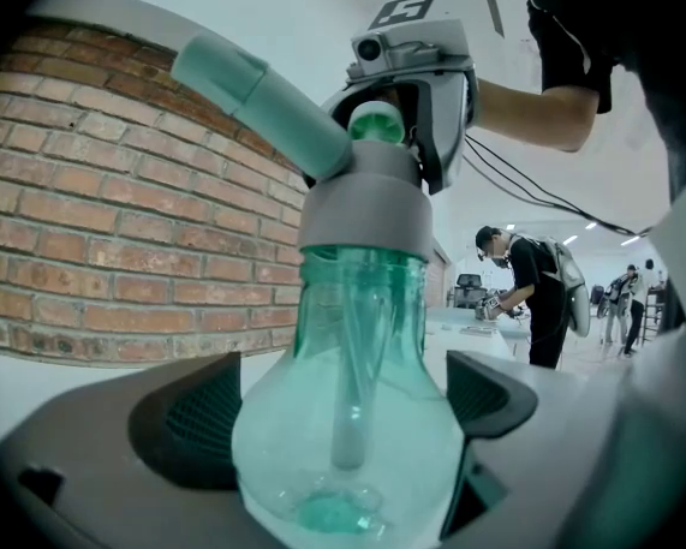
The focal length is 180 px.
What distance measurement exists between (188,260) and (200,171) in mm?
197

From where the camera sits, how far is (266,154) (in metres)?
0.426

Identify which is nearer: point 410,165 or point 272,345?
point 410,165

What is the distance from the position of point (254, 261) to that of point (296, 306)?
18.6cm

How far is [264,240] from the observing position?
45.1 cm

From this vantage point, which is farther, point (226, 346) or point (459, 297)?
point (459, 297)

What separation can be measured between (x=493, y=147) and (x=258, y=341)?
9.459 ft

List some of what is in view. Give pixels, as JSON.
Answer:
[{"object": "person", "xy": [534, 282]}, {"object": "clear teal spray bottle", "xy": [346, 440]}, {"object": "teal nozzle", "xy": [257, 99]}]

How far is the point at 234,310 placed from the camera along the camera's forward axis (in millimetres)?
391

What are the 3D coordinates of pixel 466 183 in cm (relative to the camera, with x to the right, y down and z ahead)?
(174.3, -127.9, 207.0)

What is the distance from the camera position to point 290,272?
51.7 centimetres

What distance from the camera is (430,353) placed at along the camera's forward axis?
0.503m

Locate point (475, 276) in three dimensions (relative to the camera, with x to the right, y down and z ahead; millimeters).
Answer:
(1690, 47, 2012)

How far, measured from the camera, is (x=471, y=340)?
0.614 m

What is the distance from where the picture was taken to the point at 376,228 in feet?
0.213

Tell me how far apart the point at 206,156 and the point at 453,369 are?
1.747 ft

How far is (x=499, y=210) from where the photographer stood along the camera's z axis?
222.9 centimetres

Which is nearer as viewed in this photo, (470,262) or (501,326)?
(501,326)
